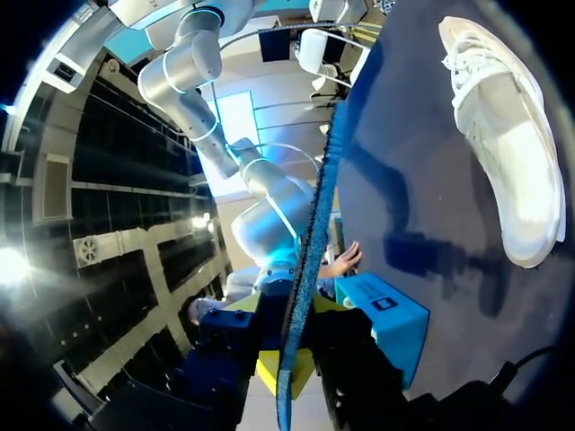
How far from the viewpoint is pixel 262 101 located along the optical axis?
6.696 feet

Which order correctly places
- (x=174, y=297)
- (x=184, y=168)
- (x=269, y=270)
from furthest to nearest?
(x=184, y=168)
(x=174, y=297)
(x=269, y=270)

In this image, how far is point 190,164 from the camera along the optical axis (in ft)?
15.893

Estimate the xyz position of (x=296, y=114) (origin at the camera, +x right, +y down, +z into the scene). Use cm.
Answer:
(12.9, -123.2, 197.7)

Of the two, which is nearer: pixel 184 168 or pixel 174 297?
pixel 174 297

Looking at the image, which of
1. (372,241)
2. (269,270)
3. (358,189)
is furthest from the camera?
(358,189)

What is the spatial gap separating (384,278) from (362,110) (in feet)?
1.735

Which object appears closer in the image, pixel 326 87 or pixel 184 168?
pixel 326 87

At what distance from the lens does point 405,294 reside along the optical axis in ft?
1.309

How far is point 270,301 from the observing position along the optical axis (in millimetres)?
199

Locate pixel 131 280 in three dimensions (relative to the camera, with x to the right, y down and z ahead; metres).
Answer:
(-2.984, 1.177, 2.633)

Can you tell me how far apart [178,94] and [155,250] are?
4206 mm

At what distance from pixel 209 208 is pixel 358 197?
546.5 cm

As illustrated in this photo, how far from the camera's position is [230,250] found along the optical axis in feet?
7.885

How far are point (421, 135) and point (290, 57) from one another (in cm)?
257.0

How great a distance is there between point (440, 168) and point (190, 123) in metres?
0.525

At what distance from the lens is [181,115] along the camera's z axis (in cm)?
33.6

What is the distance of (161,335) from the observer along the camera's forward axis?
114.65 inches

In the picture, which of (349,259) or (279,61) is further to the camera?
(279,61)

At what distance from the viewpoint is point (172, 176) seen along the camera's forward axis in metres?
4.141

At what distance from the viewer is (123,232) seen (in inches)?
104.05

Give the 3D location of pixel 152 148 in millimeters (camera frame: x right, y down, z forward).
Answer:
(-3166, -1690, 3454)

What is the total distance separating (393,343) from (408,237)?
24.6 cm
